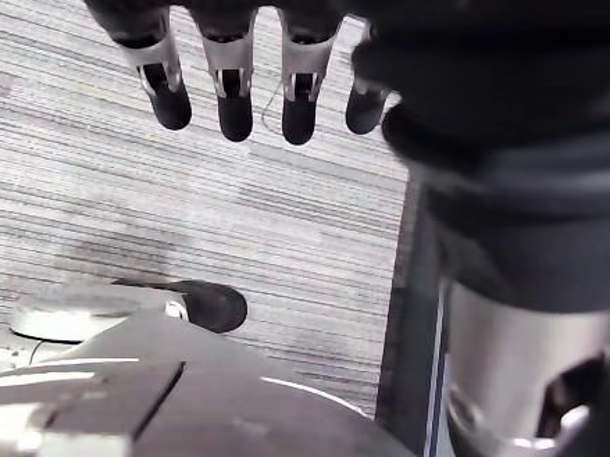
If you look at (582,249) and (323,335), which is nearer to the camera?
(582,249)

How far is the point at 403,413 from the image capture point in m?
0.57

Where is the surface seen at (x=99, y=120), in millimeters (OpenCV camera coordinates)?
(-276, -145, 555)

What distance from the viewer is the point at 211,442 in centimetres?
9.7

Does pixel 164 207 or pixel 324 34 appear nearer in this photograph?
pixel 324 34

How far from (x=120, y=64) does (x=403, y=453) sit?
0.61 meters

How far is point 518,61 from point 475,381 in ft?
0.21

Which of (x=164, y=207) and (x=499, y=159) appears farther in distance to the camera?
(x=164, y=207)

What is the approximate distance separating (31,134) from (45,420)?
1.770 feet

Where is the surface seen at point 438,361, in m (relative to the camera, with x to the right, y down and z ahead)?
(0.155, 0.155, 0.500)

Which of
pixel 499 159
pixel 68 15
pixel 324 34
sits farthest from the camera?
pixel 68 15

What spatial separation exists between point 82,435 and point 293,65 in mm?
130

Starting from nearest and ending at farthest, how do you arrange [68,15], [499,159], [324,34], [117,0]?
[499,159] < [117,0] < [324,34] < [68,15]

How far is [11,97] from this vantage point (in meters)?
0.53

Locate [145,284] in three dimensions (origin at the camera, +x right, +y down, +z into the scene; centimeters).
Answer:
(-21.0, 7.3, 54.3)

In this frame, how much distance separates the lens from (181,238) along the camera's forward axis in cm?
56.6

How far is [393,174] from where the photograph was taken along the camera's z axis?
2.247 ft

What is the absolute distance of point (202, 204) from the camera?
581 millimetres

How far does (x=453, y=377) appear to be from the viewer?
0.10m

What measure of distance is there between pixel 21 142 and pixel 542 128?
24.16 inches

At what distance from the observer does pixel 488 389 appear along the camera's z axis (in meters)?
0.09

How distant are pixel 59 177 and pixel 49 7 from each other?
0.23 m

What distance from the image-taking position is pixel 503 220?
0.07 m
